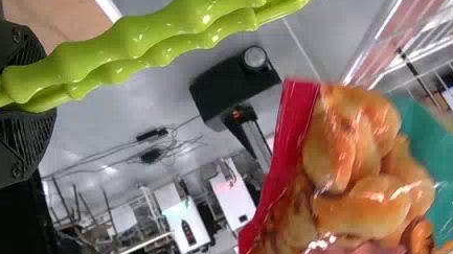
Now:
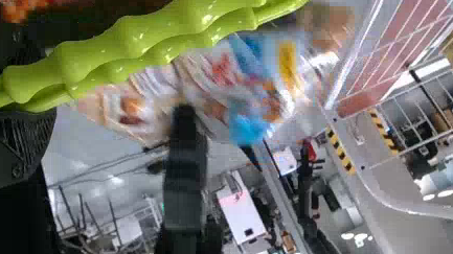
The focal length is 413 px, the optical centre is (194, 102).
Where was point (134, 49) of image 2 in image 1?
moved
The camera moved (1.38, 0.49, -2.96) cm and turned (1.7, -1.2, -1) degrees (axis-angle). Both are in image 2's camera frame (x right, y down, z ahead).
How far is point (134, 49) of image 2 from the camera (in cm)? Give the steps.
Same point in image 1: it moved, so can't triangulate
Depth by eye ≈ 12.5 cm
